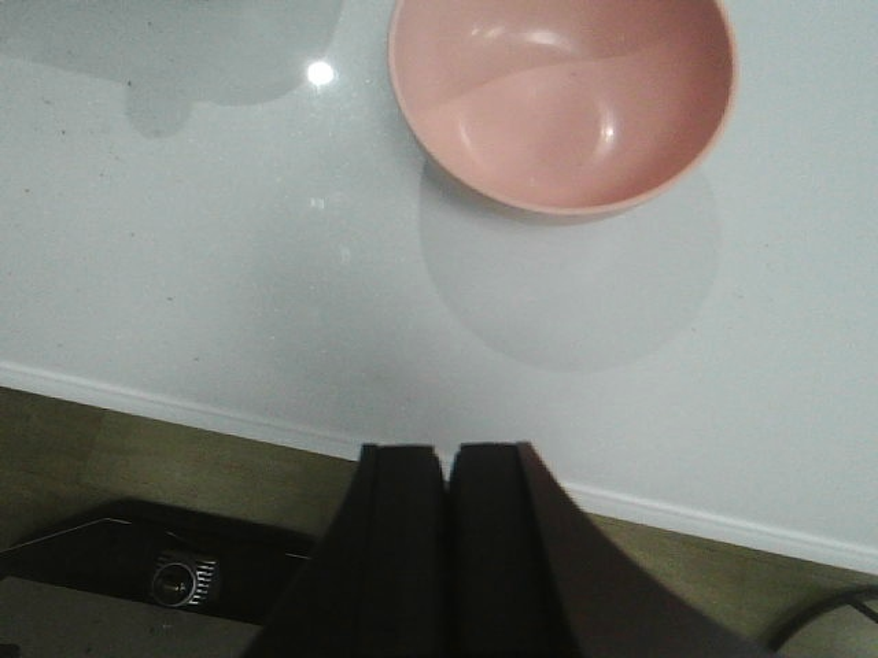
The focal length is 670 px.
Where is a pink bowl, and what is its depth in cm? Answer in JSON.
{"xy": [563, 106], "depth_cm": 29.4}
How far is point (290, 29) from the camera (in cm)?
32.5
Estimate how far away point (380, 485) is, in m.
0.094
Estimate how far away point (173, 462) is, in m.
1.068
